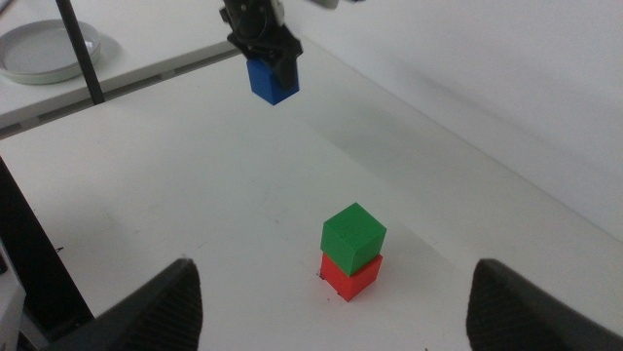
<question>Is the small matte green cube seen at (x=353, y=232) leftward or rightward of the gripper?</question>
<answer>Right.</answer>
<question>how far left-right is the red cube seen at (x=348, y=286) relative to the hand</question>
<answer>Looks like 3.5 centimeters right.</answer>
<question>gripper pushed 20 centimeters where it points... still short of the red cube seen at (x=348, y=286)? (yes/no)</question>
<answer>yes</answer>
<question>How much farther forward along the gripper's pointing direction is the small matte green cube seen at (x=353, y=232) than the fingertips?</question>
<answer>The small matte green cube seen at (x=353, y=232): 31.9 centimeters.</answer>
